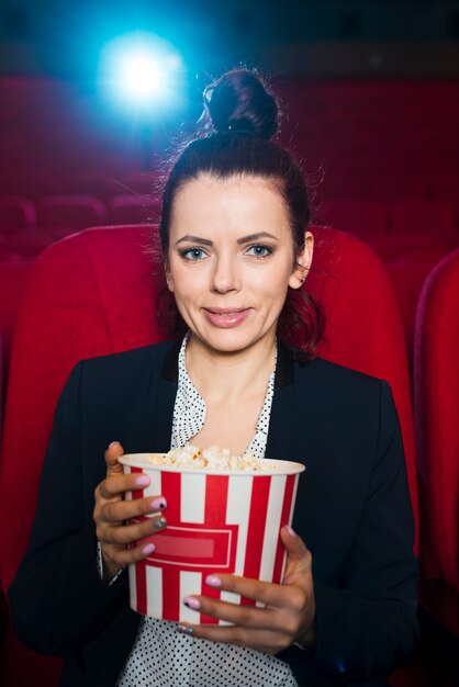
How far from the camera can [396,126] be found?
744 centimetres

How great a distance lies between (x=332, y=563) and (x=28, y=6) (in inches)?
334

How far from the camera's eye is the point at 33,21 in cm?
819

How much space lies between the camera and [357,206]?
4.52 m

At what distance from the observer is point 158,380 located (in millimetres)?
904

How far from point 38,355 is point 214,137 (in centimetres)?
31

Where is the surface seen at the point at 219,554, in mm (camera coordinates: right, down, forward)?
(-7, 151, 599)

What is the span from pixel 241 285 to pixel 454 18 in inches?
353

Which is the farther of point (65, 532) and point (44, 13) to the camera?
point (44, 13)

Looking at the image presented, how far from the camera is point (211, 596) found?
61 cm

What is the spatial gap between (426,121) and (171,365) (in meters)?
7.02

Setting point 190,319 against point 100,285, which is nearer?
point 190,319

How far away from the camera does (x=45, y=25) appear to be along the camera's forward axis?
315 inches

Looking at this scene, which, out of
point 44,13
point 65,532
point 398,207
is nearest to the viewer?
point 65,532

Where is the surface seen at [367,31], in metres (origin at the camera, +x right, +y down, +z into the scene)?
(1.46, -3.32, 8.93)

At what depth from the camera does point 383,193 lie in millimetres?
6727

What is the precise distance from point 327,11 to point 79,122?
11.6 ft

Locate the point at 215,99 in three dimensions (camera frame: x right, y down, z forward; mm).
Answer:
(-15, -264, 909)

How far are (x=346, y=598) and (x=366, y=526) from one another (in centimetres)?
11

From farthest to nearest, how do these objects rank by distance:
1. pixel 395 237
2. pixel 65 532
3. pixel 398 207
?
pixel 398 207 > pixel 395 237 > pixel 65 532

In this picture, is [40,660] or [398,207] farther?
[398,207]

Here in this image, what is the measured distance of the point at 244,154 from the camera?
88cm

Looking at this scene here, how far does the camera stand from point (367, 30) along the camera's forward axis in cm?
892
